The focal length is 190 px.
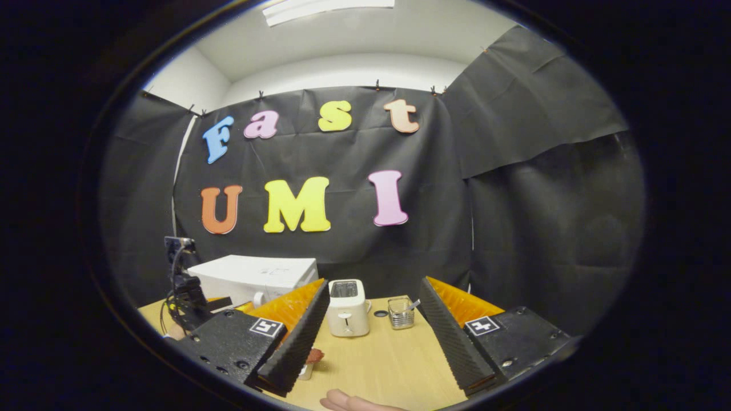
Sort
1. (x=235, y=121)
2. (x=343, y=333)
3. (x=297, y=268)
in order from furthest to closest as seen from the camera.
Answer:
(x=235, y=121) → (x=297, y=268) → (x=343, y=333)

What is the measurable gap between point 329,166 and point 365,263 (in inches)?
23.18

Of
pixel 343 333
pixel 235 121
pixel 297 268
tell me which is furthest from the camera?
pixel 235 121

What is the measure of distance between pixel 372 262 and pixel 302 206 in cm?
47.0

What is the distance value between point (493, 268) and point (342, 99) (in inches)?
53.48

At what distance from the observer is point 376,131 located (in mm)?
931

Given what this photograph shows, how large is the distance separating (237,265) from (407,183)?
0.865m

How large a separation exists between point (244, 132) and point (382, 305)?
4.348 ft

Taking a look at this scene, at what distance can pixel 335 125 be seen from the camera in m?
0.935

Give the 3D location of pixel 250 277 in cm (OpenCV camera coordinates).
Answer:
(-33.6, 22.3, 41.4)

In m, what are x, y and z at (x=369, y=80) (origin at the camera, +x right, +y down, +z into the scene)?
(0.018, -1.083, 1.029)

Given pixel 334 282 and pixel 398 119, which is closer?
pixel 334 282

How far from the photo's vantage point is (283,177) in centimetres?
88.0

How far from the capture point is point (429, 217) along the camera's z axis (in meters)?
0.887

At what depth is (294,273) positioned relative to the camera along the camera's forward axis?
0.491 metres

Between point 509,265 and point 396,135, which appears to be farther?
point 396,135

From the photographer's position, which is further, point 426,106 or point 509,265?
point 426,106

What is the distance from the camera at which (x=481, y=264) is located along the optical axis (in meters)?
0.739

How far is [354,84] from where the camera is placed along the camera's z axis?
1017mm

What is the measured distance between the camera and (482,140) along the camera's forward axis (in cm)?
69.0

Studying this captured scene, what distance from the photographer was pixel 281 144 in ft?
2.921

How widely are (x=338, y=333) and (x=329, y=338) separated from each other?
0.050 m

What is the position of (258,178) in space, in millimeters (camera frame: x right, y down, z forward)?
(-599, -196, 862)
